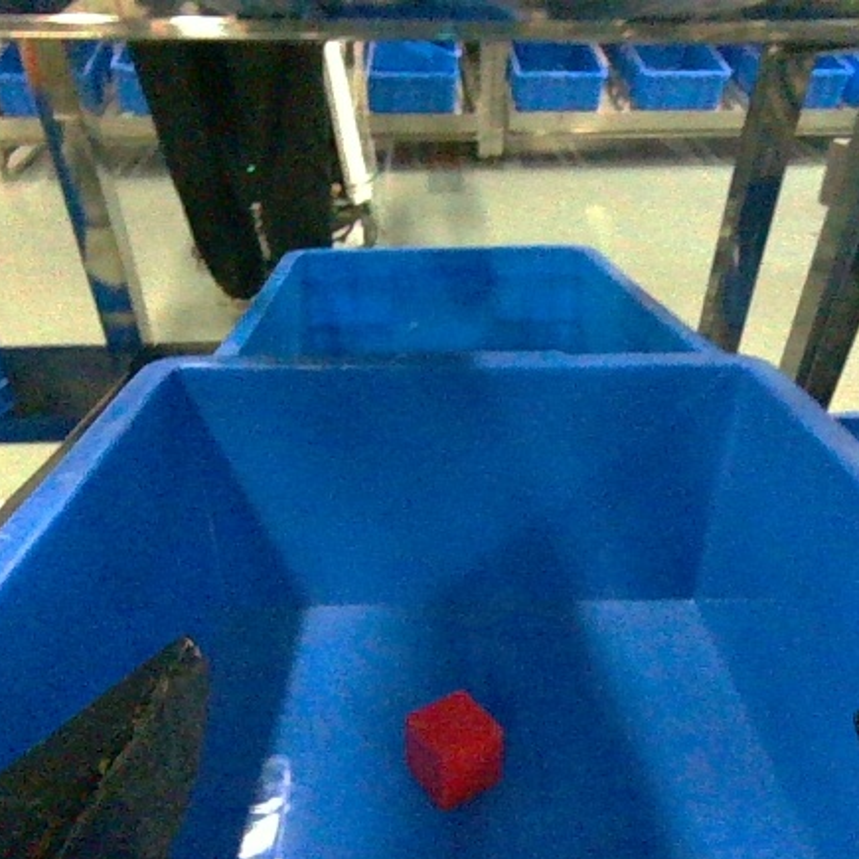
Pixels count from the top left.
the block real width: 5.0 cm
